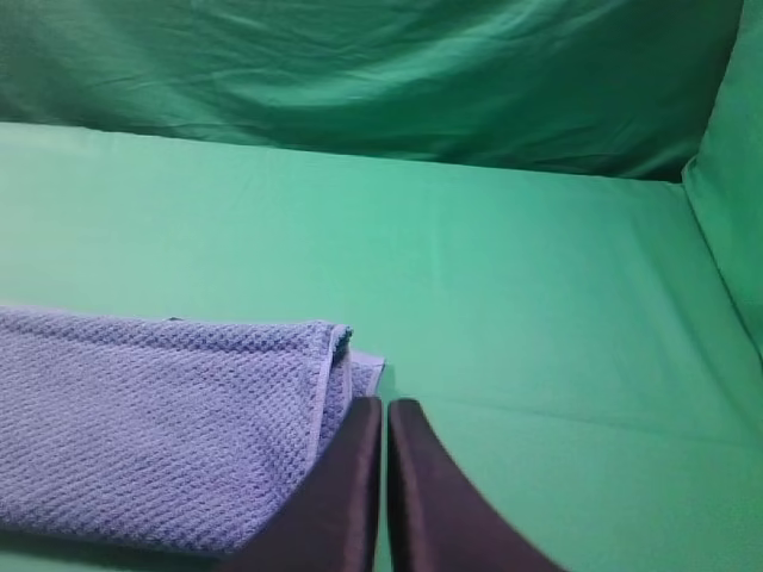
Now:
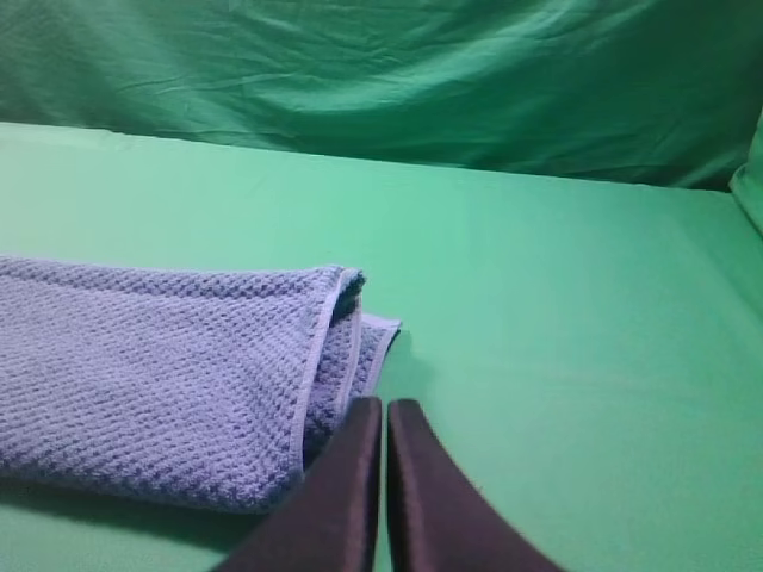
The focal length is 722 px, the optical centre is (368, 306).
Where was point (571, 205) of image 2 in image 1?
[534, 205]
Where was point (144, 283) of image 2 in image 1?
[156, 337]
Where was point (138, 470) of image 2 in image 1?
[183, 533]
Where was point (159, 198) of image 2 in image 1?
[149, 215]
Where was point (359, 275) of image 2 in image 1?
[347, 331]
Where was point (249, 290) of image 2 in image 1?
[251, 345]
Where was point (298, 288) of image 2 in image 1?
[294, 345]
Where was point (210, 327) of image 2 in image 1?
[221, 383]
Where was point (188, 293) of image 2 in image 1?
[197, 347]
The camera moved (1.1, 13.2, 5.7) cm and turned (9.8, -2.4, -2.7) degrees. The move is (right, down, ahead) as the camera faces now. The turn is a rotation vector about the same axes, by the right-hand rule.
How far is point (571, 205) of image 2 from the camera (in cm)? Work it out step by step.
In image 1: (534, 205)
Lens distortion: small
With the camera's turn undone = (534, 205) rotated by (-9.8, 2.4, 2.7) degrees = (566, 337)
Parallax in y = 337 - 205 = 132 px
Pixels from centre = 337 - 306 = 31 px
Depth = (focal length × move down - pixels from centre × move ahead) / parallax = (722 × 13.2 - 31 × 5.7) / 132 = (9530.4 - 176.7) / 132 = 9353.7 / 132 = 70.9 cm
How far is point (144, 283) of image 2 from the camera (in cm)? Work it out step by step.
In image 1: (156, 337)
Lens distortion: small
With the camera's turn undone = (156, 337) rotated by (-9.8, 2.4, 2.7) degrees = (180, 452)
Parallax in y = 452 - 283 = 169 px
Pixels from centre = 452 - 306 = 146 px
Depth = (focal length × move down - pixels from centre × move ahead) / parallax = (722 × 13.2 - 146 × 5.7) / 169 = (9530.4 - 832.2) / 169 = 8698.2 / 169 = 51.5 cm
